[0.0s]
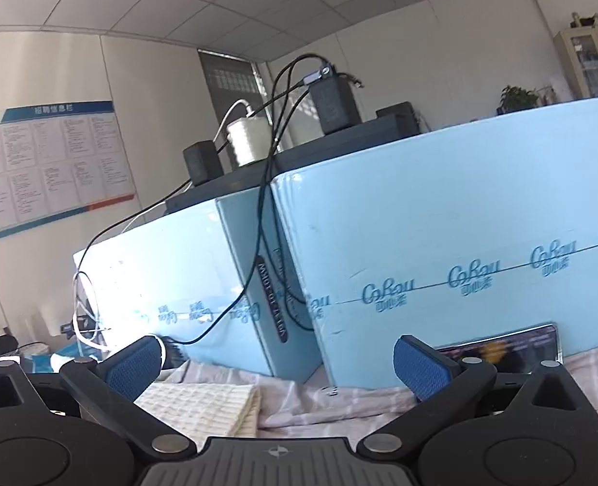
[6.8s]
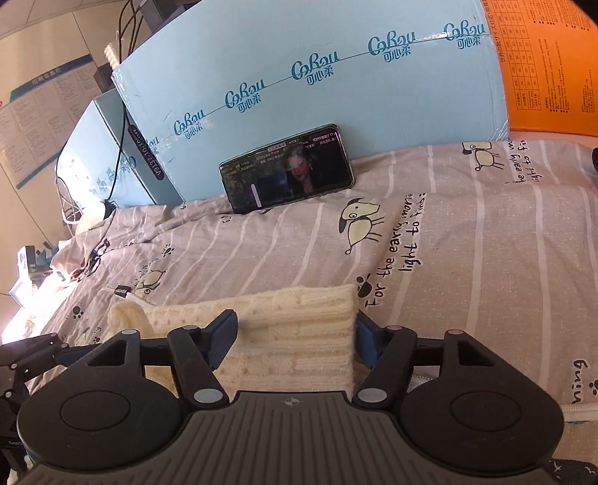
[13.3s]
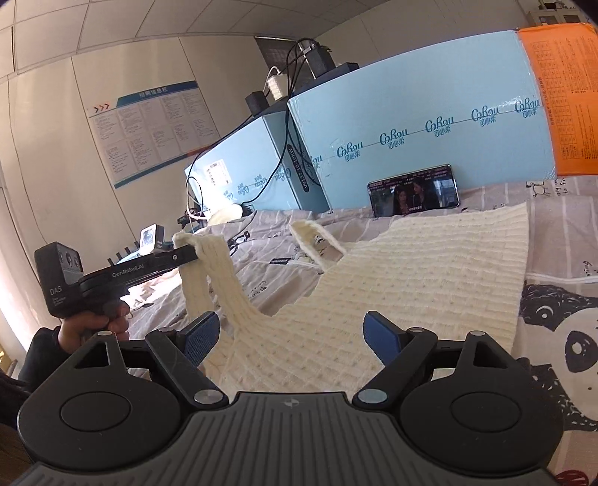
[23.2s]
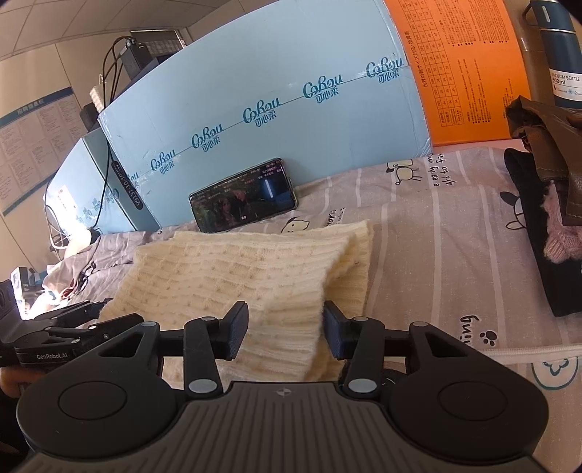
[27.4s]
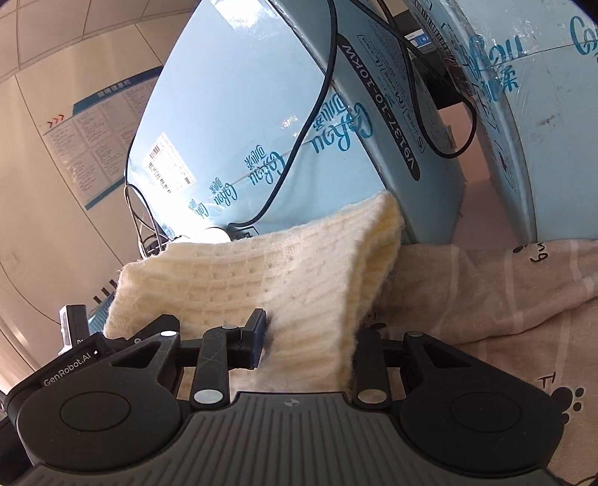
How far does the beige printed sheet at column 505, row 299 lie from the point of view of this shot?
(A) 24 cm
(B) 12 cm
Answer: B
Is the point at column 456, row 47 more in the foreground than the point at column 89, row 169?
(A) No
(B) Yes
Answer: B
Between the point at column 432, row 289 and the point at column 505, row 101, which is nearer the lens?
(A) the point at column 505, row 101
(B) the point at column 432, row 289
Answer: A
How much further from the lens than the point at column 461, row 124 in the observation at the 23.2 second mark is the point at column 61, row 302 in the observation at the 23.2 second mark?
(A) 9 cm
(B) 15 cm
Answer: B
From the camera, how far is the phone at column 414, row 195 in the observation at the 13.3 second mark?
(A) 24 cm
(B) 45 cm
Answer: B
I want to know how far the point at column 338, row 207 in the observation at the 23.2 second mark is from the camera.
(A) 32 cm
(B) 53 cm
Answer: A
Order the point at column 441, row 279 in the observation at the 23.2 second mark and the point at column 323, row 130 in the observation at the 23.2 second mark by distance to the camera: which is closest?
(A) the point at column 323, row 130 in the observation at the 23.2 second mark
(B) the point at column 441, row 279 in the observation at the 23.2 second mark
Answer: B
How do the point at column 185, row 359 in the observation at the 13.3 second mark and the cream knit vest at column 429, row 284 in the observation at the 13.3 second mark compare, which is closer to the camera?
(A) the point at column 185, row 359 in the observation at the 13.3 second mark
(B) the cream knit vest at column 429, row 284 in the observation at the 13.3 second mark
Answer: A
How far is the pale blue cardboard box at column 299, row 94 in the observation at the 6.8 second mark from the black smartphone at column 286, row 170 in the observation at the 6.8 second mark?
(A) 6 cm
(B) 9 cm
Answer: B
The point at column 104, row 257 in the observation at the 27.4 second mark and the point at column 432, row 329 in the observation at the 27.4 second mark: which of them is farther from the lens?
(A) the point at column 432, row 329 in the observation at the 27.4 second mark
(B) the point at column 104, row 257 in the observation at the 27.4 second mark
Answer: B
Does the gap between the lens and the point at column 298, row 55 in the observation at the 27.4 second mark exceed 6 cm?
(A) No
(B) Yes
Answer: B
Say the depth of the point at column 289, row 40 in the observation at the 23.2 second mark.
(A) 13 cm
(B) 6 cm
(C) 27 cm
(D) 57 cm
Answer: C
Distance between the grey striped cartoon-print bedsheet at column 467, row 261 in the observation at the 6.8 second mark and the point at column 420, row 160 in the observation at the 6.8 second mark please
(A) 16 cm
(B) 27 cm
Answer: A
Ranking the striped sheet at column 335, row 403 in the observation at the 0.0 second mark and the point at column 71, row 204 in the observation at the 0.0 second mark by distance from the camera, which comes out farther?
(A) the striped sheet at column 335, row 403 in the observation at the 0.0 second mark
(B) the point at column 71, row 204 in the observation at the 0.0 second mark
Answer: B
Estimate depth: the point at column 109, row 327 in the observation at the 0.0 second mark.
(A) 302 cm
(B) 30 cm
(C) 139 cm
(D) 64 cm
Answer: D
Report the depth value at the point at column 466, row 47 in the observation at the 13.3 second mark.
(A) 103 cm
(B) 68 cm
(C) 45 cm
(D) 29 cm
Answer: D
